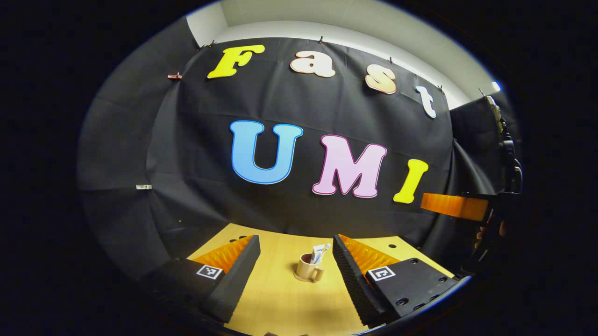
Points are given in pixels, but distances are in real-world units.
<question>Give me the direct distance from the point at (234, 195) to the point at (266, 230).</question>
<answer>29.4 cm.</answer>
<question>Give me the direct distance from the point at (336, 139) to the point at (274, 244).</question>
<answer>66.9 cm.</answer>
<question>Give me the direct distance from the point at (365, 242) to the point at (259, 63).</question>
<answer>136.1 cm.</answer>
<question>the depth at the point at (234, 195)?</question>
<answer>73.1 cm.</answer>
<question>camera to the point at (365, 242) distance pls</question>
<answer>76.3 cm.</answer>
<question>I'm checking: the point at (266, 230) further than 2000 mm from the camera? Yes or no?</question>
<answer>No.</answer>
